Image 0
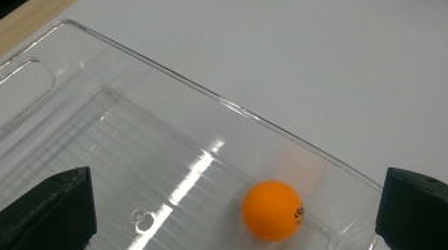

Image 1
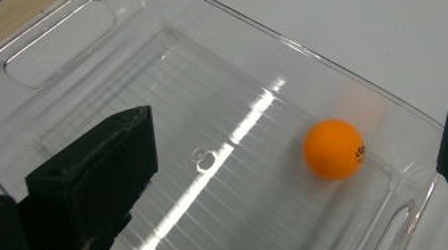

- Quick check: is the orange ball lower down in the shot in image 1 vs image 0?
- no
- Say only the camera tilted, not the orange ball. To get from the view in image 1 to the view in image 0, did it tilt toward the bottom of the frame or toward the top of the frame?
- toward the top of the frame
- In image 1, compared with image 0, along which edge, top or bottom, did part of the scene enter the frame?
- bottom
